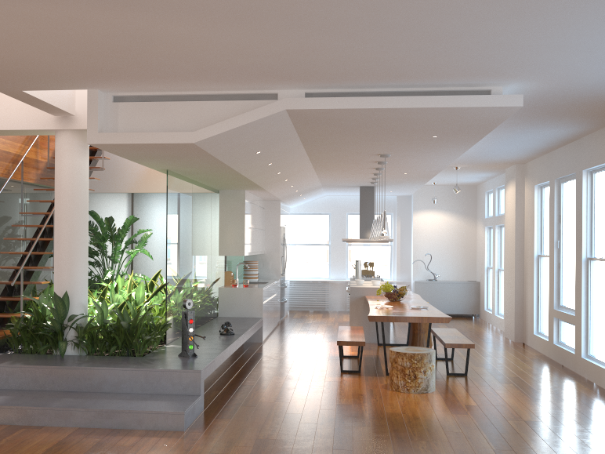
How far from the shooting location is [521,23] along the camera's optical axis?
395 centimetres

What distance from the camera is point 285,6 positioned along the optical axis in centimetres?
364

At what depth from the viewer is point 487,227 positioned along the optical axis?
13.7 meters

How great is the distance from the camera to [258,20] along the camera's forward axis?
3867 millimetres

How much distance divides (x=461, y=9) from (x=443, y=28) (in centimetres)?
32

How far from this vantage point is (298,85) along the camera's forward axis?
214 inches

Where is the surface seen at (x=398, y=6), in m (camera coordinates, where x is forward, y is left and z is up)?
(3.65, -0.50, 1.14)

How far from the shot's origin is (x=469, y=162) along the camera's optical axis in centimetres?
1054

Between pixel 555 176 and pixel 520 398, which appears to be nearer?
pixel 520 398

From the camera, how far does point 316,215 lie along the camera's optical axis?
15.5 m

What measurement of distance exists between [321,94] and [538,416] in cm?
331

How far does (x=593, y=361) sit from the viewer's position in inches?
305

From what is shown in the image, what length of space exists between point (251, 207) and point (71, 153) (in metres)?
4.48

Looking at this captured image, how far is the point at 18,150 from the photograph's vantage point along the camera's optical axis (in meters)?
8.90

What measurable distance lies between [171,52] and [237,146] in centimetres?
183

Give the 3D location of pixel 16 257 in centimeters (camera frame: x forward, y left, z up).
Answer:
(908, 379, -41)

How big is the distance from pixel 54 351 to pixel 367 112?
384 centimetres

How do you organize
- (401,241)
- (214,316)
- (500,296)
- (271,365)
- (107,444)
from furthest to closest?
(401,241)
(500,296)
(214,316)
(271,365)
(107,444)

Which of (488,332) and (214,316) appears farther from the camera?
(488,332)

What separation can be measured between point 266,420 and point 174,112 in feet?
8.70

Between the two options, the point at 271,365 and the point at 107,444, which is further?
the point at 271,365

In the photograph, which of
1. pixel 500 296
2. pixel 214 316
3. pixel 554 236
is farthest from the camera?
pixel 500 296

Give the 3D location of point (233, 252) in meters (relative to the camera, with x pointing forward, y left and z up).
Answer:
(10.34, 1.03, -0.37)
